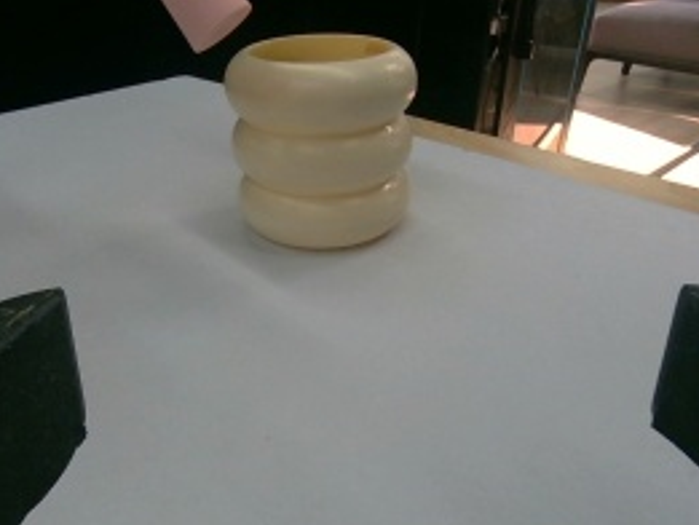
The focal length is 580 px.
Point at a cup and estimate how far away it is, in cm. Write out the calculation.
Pixel: (322, 140)
Opposite edges: (234, 141), (411, 141)
Apparent span = 411 - 234 = 177 px
Physical span ≈ 9.6 cm
Depth = focal length · physical span / apparent span = 580 · 9.6 / 177 = 31.5 cm
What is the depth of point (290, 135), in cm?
29.6
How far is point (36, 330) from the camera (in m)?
0.076
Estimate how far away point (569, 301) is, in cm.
28.4
